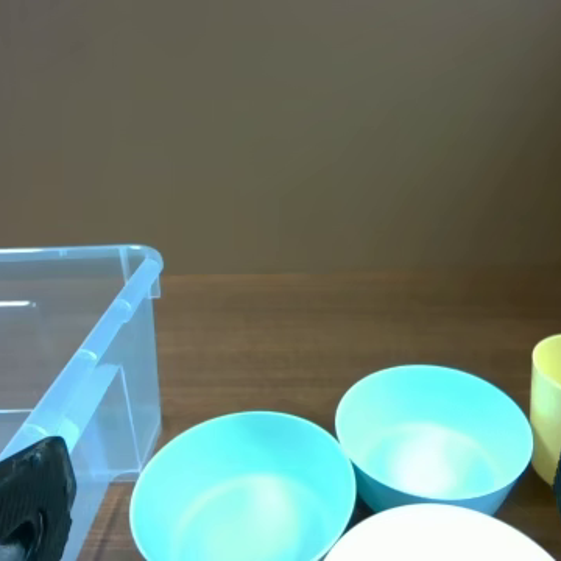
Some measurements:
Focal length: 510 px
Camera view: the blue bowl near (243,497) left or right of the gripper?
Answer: Left, that's it.
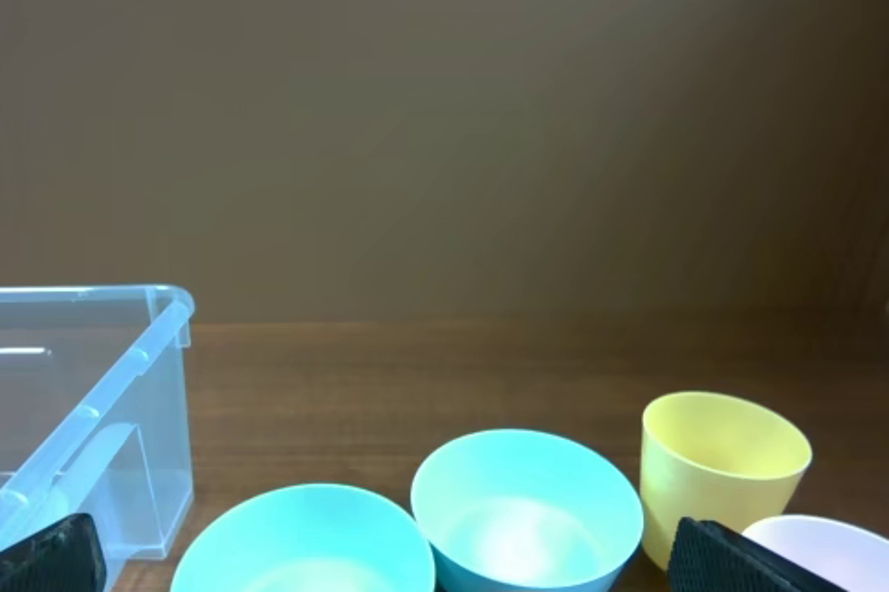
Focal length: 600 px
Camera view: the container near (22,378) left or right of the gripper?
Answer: Left, that's it.
